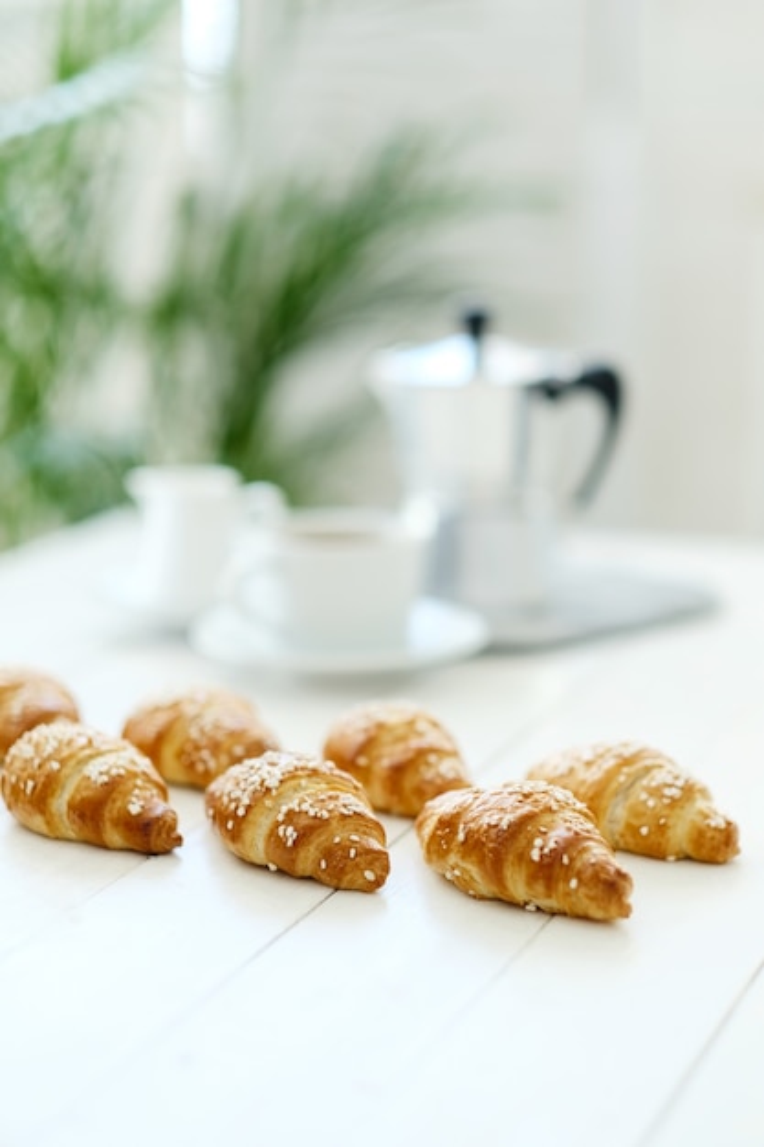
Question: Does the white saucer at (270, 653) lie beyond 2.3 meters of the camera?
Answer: no

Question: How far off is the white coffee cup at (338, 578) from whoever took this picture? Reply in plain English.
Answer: The depth is 1.49 meters.

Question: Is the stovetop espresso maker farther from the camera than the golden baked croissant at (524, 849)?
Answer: yes

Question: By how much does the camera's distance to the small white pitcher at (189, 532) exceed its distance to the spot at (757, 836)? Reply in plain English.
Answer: Approximately 0.34 meters.

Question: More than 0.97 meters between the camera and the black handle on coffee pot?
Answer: yes

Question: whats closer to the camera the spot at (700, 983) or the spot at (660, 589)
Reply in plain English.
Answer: The spot at (700, 983) is nearer.

